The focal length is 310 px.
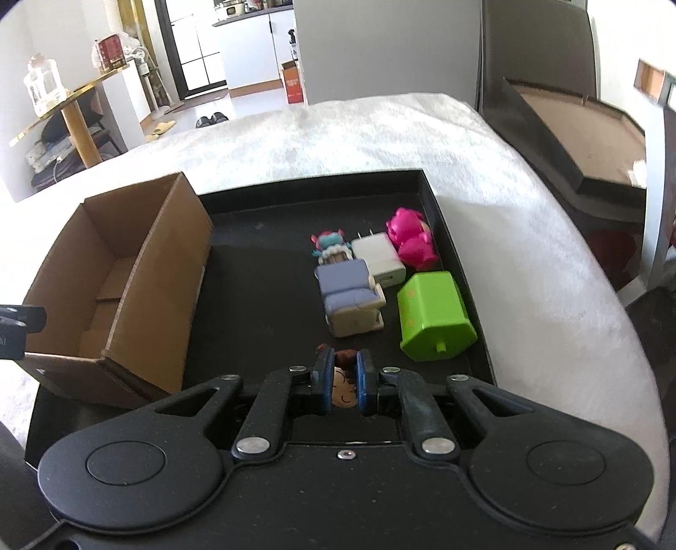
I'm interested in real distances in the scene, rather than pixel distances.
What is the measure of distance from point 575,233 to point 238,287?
363mm

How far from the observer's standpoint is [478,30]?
1077mm

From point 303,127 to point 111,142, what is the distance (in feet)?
4.926

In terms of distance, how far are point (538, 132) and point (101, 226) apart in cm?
66.6

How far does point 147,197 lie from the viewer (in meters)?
0.267

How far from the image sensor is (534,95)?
500 mm

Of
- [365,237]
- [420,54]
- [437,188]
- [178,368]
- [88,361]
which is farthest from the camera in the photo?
[420,54]

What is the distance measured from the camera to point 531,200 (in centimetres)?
32.6

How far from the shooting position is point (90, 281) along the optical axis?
10.45 inches

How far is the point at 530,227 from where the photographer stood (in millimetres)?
297

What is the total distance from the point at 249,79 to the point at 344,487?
2851mm

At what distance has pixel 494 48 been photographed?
53.0cm

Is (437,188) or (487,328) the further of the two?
(437,188)

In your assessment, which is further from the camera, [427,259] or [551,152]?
[551,152]

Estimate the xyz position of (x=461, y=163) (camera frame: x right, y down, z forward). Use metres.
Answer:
(0.160, -0.161, 0.397)

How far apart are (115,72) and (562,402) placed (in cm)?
124.7

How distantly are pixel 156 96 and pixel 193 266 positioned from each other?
10.442 feet

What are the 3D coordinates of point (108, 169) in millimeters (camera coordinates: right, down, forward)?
(-596, -274, 587)

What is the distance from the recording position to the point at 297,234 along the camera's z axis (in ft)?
1.051

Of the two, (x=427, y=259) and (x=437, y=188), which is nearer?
(x=427, y=259)

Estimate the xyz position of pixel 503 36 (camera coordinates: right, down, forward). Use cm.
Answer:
(37.5, -57.7, 51.0)

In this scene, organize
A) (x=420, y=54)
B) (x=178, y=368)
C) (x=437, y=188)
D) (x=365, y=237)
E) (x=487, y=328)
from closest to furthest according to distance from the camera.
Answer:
(x=178, y=368)
(x=487, y=328)
(x=365, y=237)
(x=437, y=188)
(x=420, y=54)

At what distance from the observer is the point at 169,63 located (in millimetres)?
2173
